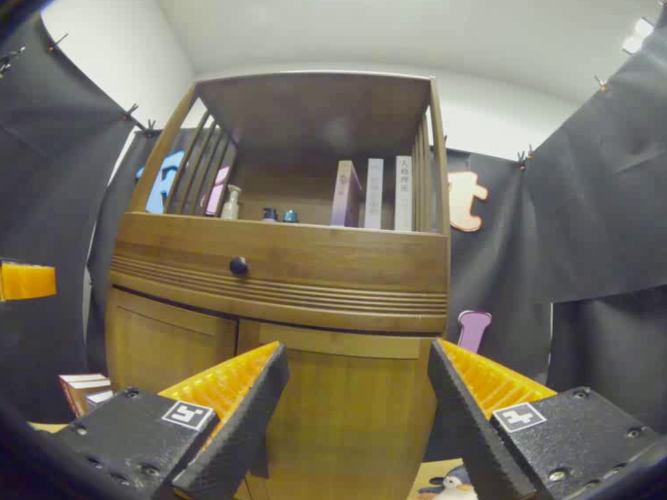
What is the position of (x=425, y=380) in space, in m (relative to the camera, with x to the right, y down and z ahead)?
(0.107, 0.182, 0.299)

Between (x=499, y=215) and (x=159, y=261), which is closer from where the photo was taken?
(x=159, y=261)

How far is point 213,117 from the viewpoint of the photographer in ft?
2.148

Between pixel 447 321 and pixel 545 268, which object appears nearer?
pixel 447 321

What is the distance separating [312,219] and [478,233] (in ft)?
1.903

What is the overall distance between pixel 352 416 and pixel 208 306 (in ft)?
0.797

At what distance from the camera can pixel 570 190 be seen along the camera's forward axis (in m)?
0.630

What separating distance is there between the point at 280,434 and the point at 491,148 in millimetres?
1272

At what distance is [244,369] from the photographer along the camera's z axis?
0.117 metres

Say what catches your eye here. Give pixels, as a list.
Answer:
- small white toy penguin (450, 496)

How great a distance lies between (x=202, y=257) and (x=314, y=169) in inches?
19.10

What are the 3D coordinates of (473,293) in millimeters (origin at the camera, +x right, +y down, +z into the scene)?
(448, 168, 833)

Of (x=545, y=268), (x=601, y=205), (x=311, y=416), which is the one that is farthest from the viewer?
(x=545, y=268)

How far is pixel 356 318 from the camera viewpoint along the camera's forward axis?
0.329 m

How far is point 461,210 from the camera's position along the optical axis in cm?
91.9

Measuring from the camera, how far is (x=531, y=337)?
2.405 ft

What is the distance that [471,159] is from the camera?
992 millimetres

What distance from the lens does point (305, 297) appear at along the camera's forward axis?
1.129ft
